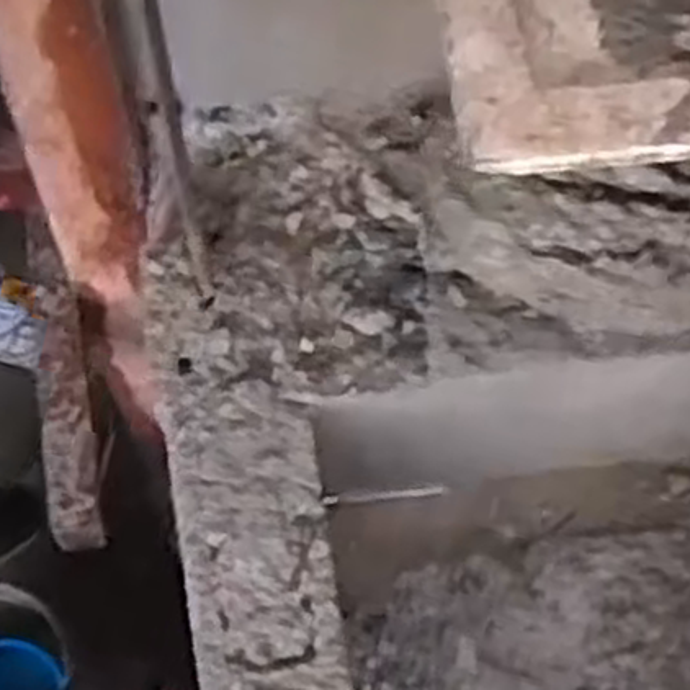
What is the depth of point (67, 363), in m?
1.046
